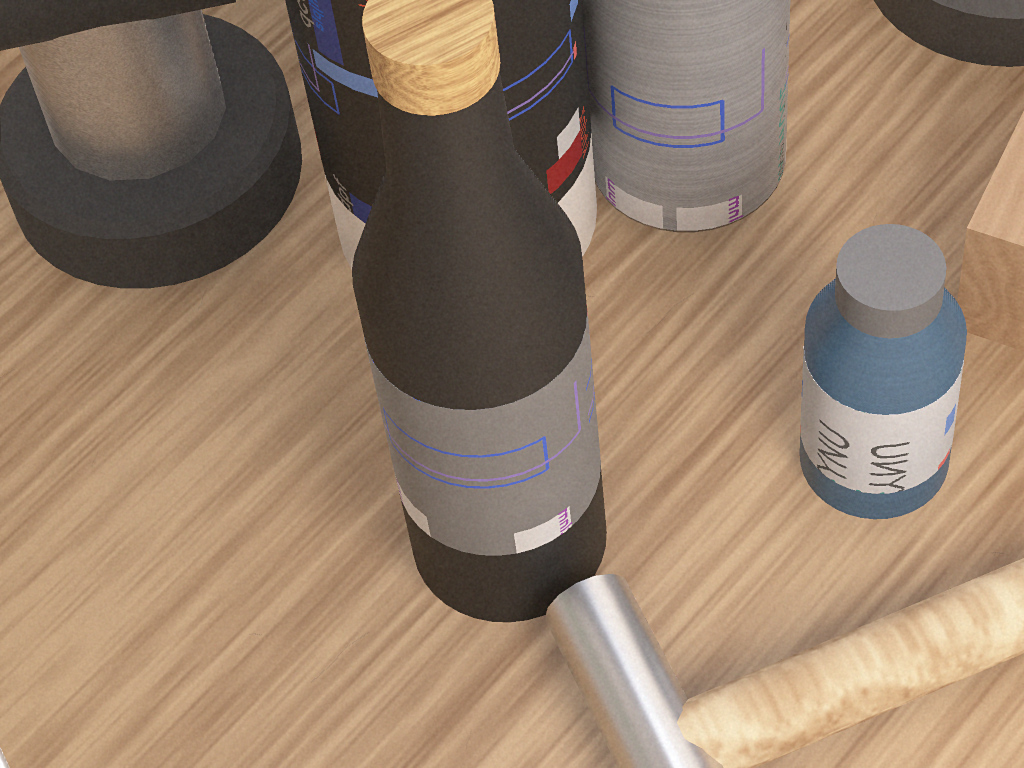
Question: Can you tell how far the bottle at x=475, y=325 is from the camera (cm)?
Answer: 58

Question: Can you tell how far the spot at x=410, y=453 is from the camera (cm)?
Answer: 64

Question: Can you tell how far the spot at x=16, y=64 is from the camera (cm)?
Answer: 85

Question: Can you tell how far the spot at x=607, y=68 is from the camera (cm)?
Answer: 73

